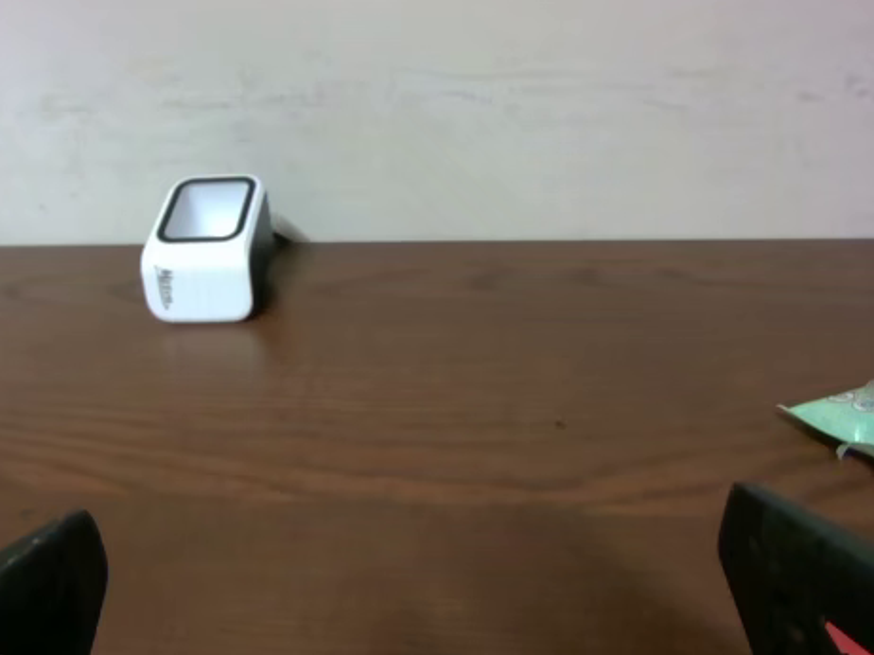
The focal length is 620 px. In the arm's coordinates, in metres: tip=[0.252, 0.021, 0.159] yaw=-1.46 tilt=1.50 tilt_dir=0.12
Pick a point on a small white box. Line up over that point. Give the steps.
Small white box: at (205, 254)
Going straight down, the gripper lands: below the image
Offset right in the image ≈ -0.156 m
Offset up in the image ≈ 0.377 m
Image right, in the arm's axes = (cos(yaw), sin(yaw)) = (cos(-1.46), sin(-1.46)) = (0.111, -0.994)
Image up, in the arm's axes = (-sin(yaw), cos(yaw)) = (0.994, 0.111)
Move = offset right * image right + offset up * image up = -0.156 * (0.111, -0.994) + 0.377 * (0.994, 0.111) = (0.357, 0.197) m
Goal = tip + move = (0.252, 0.021) + (0.357, 0.197) = (0.609, 0.218) m
Distance to move = sqrt(0.357^2 + 0.197^2) = 0.408 m
Lined up to begin with (within 0.02 m)? 0.408 >= 0.02, so no
